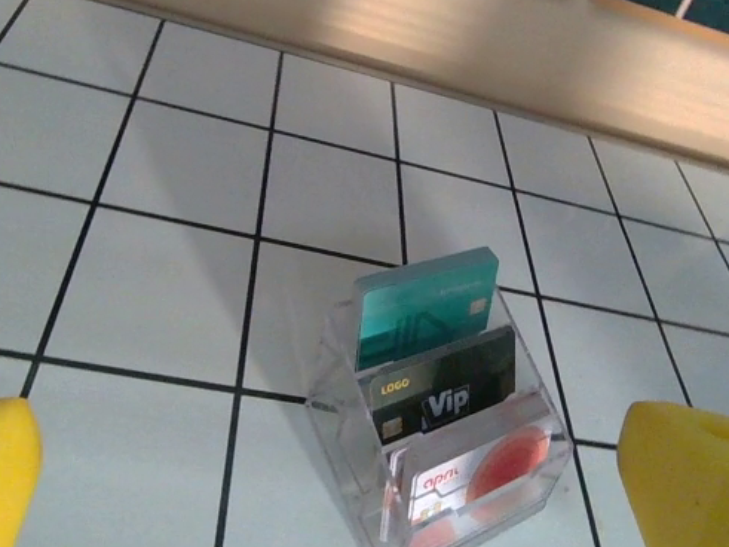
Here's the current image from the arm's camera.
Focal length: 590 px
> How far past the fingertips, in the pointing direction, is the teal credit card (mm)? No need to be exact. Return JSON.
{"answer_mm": 172}
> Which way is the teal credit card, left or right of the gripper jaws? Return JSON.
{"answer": "right"}
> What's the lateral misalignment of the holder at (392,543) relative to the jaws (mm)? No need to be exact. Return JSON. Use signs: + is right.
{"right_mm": 30}
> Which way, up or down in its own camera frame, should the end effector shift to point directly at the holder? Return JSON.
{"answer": "down"}
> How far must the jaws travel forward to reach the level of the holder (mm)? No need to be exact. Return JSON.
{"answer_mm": 97}
